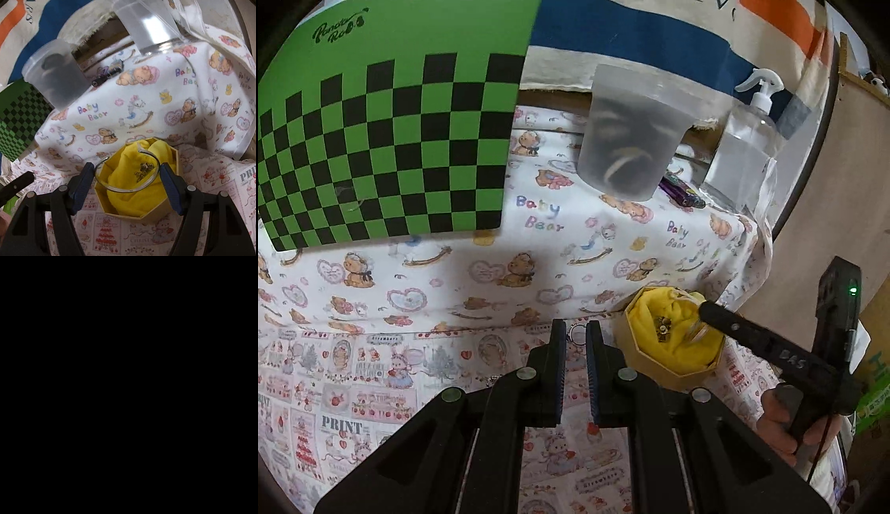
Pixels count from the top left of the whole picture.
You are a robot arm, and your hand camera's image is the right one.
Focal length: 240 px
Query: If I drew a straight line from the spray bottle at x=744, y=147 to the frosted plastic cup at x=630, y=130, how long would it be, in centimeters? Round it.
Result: roughly 19 centimeters
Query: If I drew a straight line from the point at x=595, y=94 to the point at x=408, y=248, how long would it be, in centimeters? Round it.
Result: roughly 18 centimeters
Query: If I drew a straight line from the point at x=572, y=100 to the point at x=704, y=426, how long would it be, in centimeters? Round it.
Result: roughly 28 centimeters
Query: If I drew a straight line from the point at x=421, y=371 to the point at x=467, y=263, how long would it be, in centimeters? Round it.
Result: roughly 12 centimeters
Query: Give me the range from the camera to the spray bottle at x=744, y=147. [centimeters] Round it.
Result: Roughly 22 centimeters from the viewpoint.
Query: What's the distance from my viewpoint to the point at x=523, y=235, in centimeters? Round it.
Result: It's roughly 16 centimeters from the lens.
